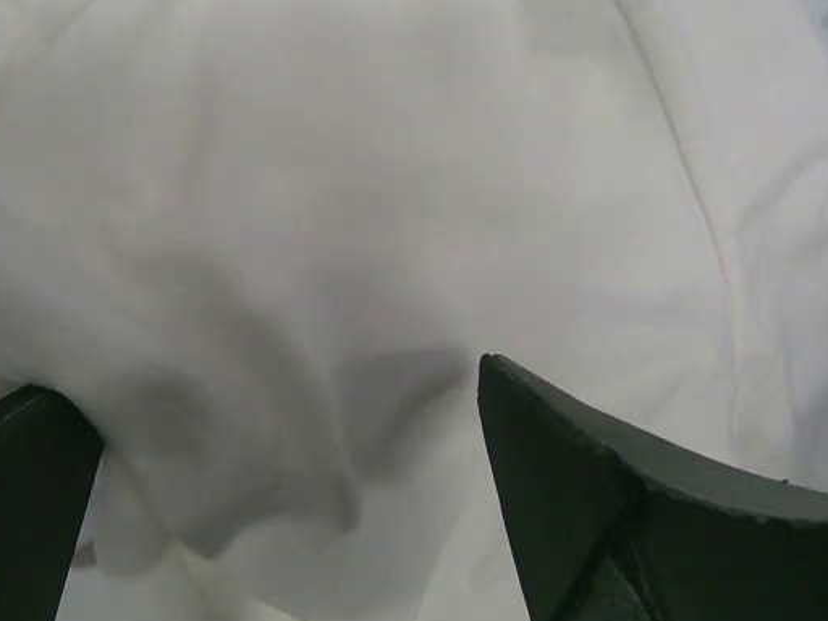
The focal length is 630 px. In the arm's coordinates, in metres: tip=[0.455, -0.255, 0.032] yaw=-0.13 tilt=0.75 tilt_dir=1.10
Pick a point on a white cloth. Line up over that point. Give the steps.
White cloth: at (228, 175)
Spot straight below the gripper: (276, 347)
Gap right in the image ≈ -0.011 m
Gap up in the image ≈ 0.044 m
Image right, in the arm's axes = (cos(yaw), sin(yaw)) = (cos(-0.13), sin(-0.13)) = (0.992, -0.130)
Image up, in the arm's axes = (-sin(yaw), cos(yaw)) = (0.130, 0.992)
Move = gap right * image right + gap up * image up = -0.011 * (0.992, -0.130) + 0.044 * (0.130, 0.992) = (-0.005, 0.045) m
New position = tip + move = (0.455, -0.255) + (-0.005, 0.045) = (0.450, -0.210) m
Distance to move = sqrt((-0.005)^2 + 0.045^2) = 0.045 m
Already lined up (within 0.02 m)? 0.045 >= 0.02, so no
